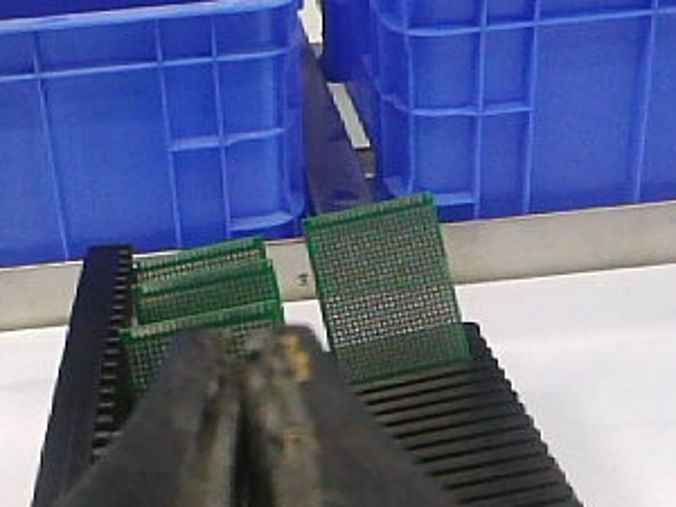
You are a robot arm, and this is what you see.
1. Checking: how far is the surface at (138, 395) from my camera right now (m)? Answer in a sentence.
The camera sees the surface at (138, 395) at a depth of 0.412m.
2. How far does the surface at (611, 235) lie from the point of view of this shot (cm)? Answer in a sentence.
The surface at (611, 235) has a depth from the camera of 65.6cm.
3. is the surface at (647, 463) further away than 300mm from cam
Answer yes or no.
yes
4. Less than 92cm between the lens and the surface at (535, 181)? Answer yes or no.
yes
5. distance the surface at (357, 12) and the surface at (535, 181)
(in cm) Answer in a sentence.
The distance from the surface at (357, 12) to the surface at (535, 181) is 15.4cm.
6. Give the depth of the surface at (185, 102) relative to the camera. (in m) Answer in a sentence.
The surface at (185, 102) sits 0.584m from the camera.
